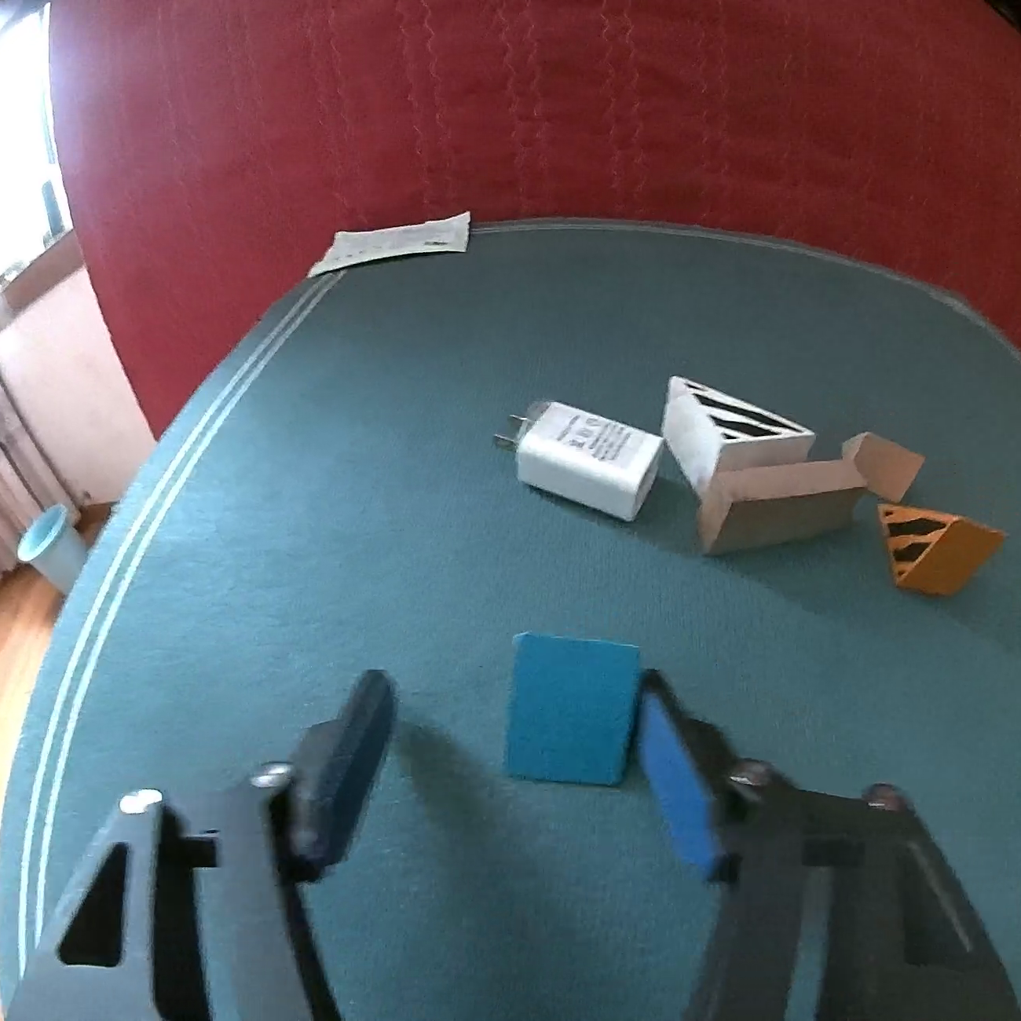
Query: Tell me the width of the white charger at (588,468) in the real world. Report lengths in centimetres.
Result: 3.2
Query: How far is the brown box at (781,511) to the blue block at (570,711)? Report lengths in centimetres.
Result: 8.9
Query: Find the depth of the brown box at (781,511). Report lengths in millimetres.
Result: 133
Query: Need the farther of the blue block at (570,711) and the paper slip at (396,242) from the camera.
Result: paper slip
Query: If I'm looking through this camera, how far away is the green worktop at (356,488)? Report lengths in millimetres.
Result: 180
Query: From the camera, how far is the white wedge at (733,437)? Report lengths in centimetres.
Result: 14.0
